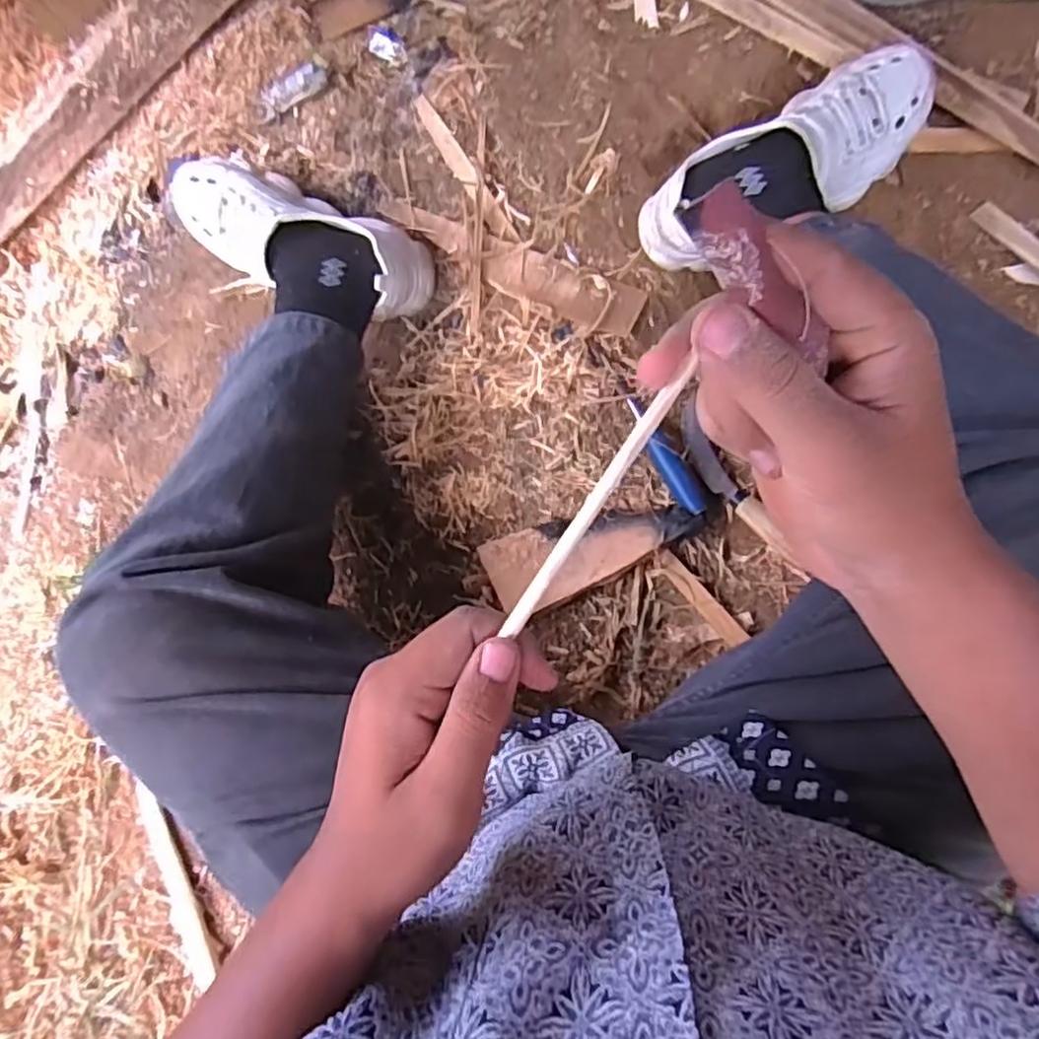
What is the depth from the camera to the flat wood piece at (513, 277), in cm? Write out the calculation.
Opposite edges: (382, 215), (639, 317)
Real size across the line of sight: about 29.9 cm
Size in the image = sqrt((639 - 382)^2 + (317 - 215)^2) = 277 px
Focal length: about 680 px
Distance from the camera = focal length * real size / size in the image = 680 * 29.9 / 277 = 73.4 cm
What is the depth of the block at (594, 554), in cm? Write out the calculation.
Opposite edges: (491, 585), (706, 516)
Real size across the line of sight: about 21.9 cm
Size in the image = sqrt((706 - 491)^2 + (585 - 516)^2) = 226 px
Distance from the camera = focal length * real size / size in the image = 680 * 21.9 / 226 = 65.9 cm
